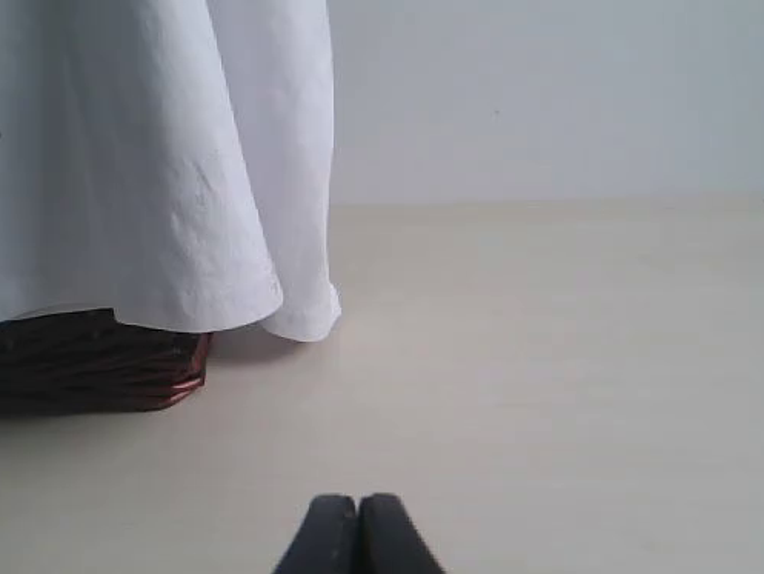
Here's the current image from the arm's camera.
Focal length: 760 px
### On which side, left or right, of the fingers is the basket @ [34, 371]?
left

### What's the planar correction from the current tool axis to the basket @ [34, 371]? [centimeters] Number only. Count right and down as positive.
(-17, 9)

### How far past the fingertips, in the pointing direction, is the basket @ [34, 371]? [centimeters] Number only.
29

